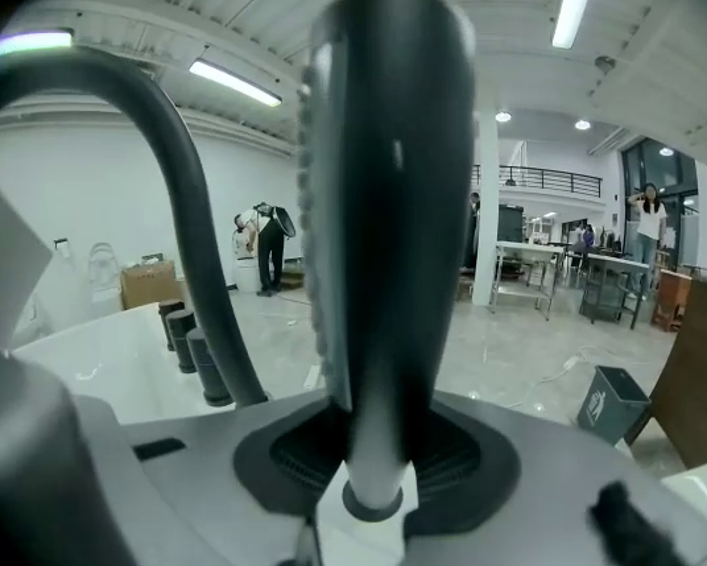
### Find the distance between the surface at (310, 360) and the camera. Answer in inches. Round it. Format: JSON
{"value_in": 53}

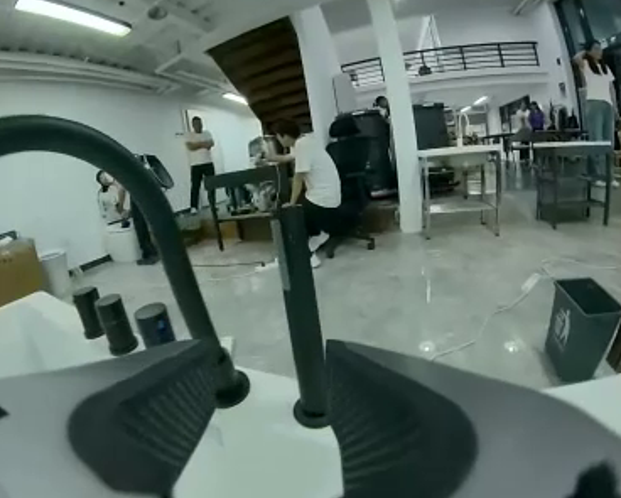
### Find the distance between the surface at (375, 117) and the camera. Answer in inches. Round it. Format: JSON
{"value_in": 103}

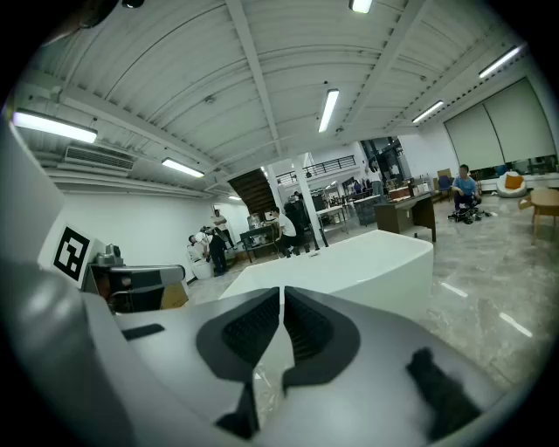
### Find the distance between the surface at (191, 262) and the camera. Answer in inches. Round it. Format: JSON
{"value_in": 132}

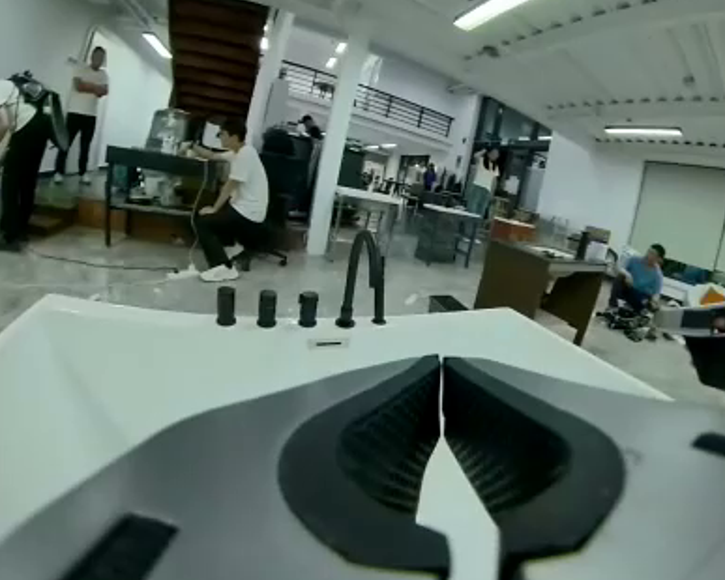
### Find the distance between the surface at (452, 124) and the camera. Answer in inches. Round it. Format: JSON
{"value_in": 192}

